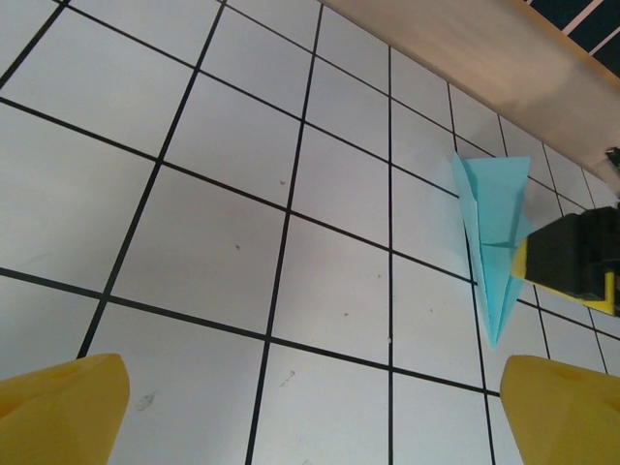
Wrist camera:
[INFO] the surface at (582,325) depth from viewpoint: 17 in
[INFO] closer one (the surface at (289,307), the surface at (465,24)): The surface at (289,307)
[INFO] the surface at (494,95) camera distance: 22 in
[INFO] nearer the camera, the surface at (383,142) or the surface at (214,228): The surface at (214,228)
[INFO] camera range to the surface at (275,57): 14 in
